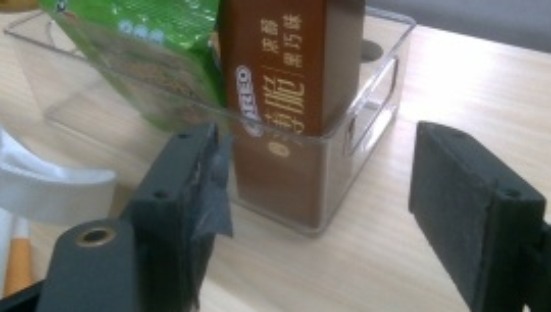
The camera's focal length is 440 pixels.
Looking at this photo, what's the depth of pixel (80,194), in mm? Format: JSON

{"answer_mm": 208}

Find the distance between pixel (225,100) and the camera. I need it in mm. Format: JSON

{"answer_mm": 235}

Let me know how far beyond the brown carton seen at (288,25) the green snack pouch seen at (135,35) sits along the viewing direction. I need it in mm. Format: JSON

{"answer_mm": 30}

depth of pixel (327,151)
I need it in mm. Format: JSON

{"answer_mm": 220}

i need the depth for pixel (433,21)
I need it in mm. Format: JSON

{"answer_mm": 1846}

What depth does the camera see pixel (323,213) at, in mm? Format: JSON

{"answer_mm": 254}

